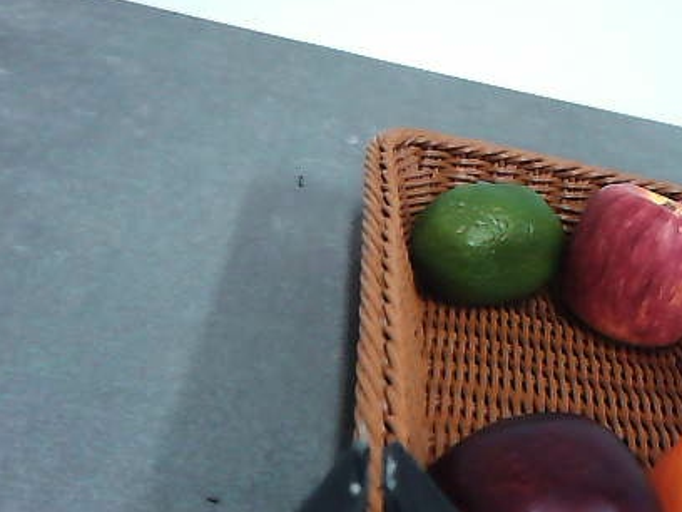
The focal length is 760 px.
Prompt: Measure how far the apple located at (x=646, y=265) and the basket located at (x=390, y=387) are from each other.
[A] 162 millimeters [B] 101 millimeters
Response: [A]

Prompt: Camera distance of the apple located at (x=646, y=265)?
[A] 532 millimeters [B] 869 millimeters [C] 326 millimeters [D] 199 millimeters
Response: [C]

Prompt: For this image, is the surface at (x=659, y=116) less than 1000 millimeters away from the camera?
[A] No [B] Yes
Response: [B]

